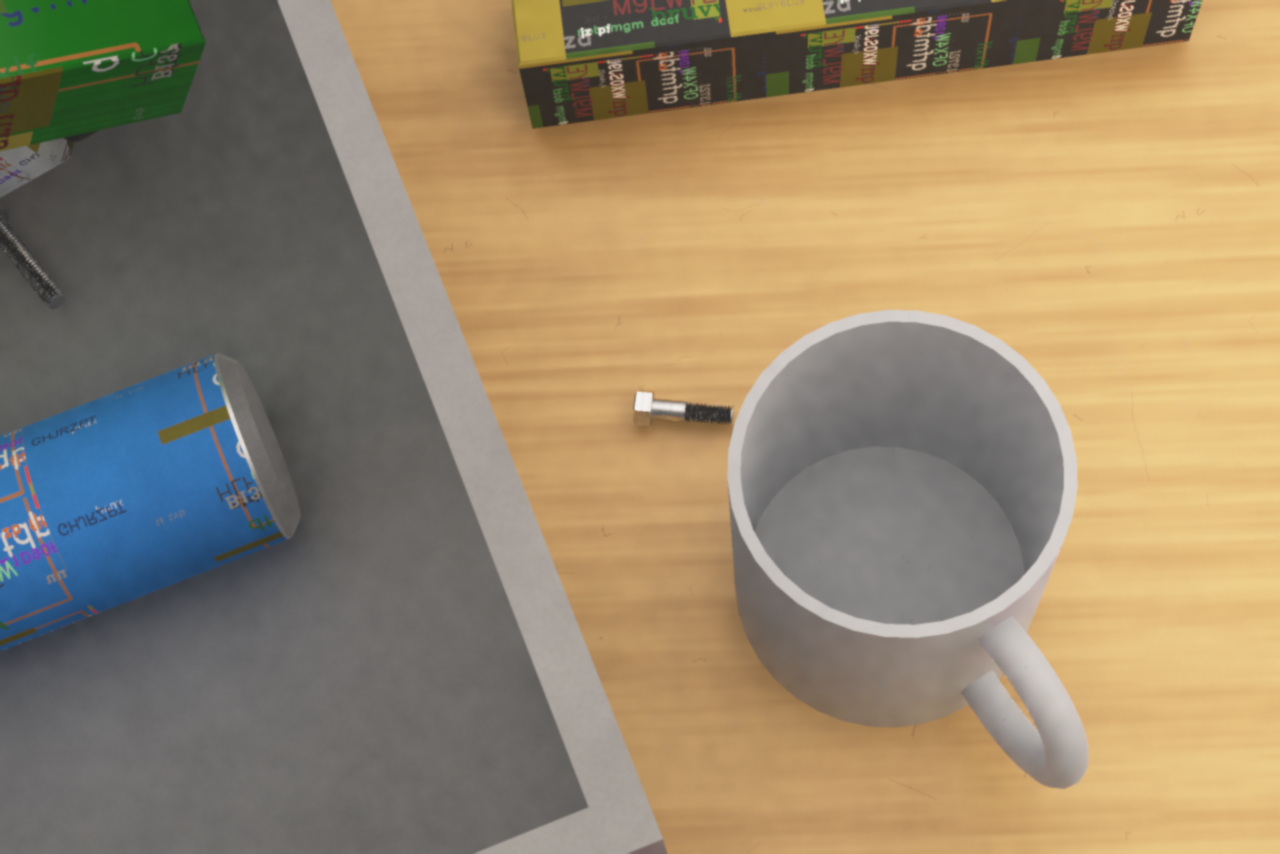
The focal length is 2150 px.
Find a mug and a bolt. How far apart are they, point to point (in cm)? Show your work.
Mug: pixel (907, 529), depth ~ 58.3 cm
Bolt: pixel (677, 410), depth ~ 59.6 cm
Difference across the image ~ 7.0 cm
Depth difference = 59.6 - 58.3 = 1.3 cm
Straight-line distance = sqrt(difference across the image**2 + depth difference**2) = sqrt(7.0**2 + 1.3**2) = 7.1 cm
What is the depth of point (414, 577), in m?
0.588
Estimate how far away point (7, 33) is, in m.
0.512
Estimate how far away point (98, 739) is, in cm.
57.7
